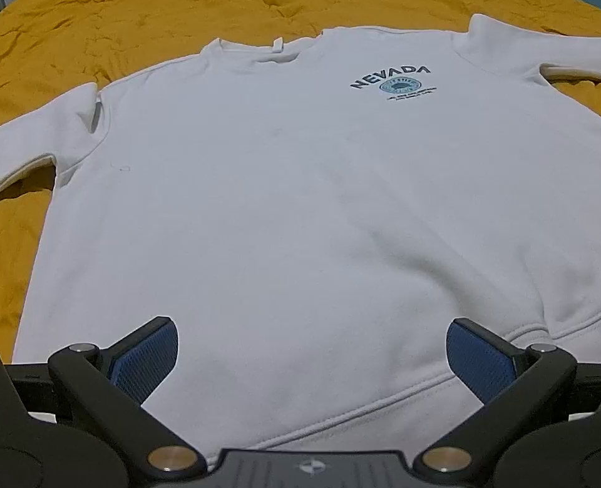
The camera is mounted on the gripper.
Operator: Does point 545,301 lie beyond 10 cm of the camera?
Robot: Yes
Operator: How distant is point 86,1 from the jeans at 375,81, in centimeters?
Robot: I don't see any jeans in this image.
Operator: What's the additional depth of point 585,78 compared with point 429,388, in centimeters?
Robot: ~27.3 cm
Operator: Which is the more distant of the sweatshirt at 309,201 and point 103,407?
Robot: The sweatshirt at 309,201
